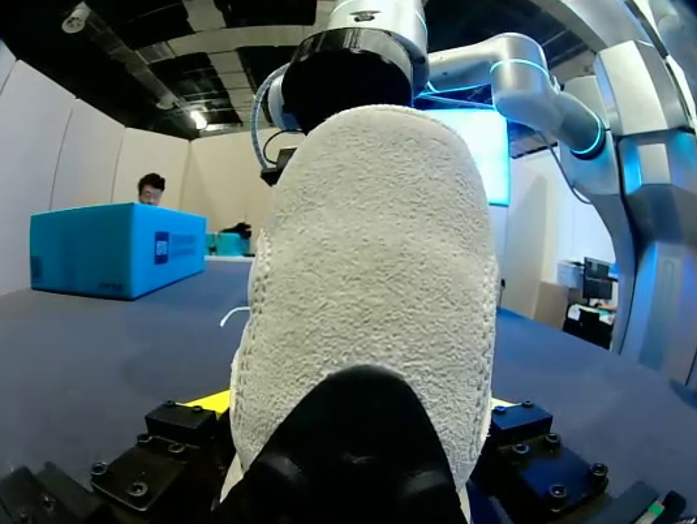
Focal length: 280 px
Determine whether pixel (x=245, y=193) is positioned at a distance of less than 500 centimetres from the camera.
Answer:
yes
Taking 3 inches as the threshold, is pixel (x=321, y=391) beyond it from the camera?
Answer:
no
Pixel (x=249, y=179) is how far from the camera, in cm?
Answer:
234.9 centimetres
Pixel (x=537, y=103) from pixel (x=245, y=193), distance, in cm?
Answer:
240.2 centimetres
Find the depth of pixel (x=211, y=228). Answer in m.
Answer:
2.385 metres
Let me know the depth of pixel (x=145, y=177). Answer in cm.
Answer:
143.0 centimetres
